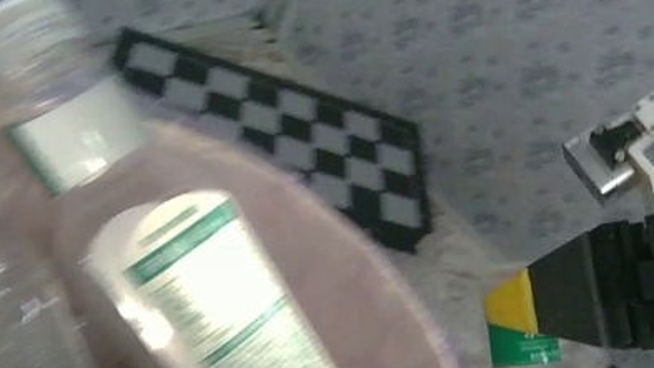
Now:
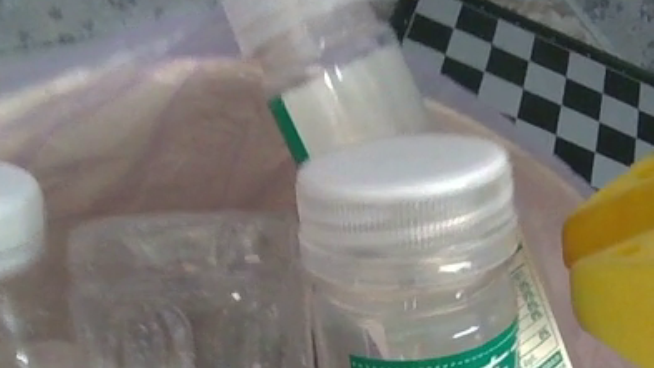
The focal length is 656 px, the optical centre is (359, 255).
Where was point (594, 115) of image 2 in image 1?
[307, 141]
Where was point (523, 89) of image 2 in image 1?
[238, 124]
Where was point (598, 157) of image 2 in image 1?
[315, 175]
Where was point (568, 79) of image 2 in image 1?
[281, 113]
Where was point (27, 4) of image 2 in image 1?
out of view
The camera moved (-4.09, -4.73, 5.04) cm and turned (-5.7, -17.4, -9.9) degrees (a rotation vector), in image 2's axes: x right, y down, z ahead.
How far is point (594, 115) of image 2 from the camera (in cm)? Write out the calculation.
In image 1: (307, 141)
Lens distortion: small
Without the rotation = (307, 141) rotated by (5.7, 17.4, 9.9) degrees = (537, 78)
Disparity in x = 537 - 594 = -57 px
Pixels from centre = 537 - 359 = 178 px
Depth = (focal length * move right - pixels from centre * move ahead) / disparity = (656 * (-4.09) - 178 * 5.04) / (-57) = (-2683.04 - 897.12) / (-57) = -3580.16 / (-57) = 62.8 cm
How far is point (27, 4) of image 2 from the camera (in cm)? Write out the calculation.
In image 1: out of view, so can't triangulate
Depth by eye ≈ 52.0 cm
